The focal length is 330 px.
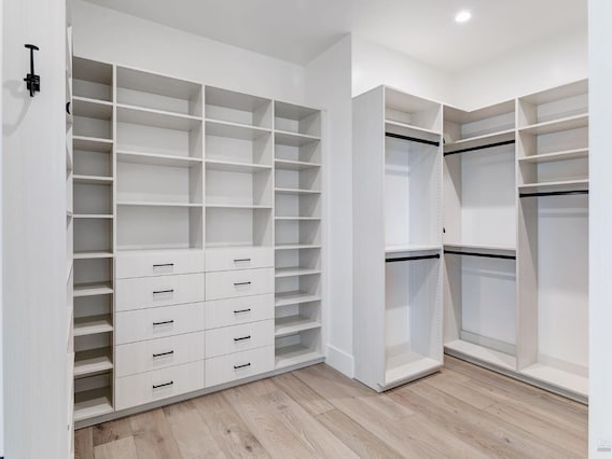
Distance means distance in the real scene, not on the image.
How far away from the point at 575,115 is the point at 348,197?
180 cm

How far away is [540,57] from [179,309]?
3553mm

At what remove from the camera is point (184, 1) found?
2244 mm

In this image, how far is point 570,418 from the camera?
2.16 metres

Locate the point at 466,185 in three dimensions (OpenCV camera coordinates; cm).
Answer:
(161, -44, 339)

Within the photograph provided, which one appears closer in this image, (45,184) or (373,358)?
(45,184)

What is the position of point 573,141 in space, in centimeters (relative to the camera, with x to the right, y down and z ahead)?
(208, -68, 266)

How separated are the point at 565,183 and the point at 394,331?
5.75 ft

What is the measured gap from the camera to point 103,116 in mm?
2190

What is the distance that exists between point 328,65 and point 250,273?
6.47 ft

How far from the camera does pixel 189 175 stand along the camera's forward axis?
263cm

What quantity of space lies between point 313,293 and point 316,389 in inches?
32.7

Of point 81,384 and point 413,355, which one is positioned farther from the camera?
point 413,355

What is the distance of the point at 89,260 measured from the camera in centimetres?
220

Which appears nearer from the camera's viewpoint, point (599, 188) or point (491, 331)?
point (599, 188)

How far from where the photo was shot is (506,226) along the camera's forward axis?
3080 millimetres

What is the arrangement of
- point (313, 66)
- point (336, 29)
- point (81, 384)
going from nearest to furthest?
1. point (81, 384)
2. point (336, 29)
3. point (313, 66)

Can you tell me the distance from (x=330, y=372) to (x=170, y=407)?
1.28 m

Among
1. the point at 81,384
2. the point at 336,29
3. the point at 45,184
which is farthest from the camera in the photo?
the point at 336,29

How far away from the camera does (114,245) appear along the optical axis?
2.01m

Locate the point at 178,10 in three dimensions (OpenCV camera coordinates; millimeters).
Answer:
(-926, -1587, 2332)

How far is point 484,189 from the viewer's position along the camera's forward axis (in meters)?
3.24

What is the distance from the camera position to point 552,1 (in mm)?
2359
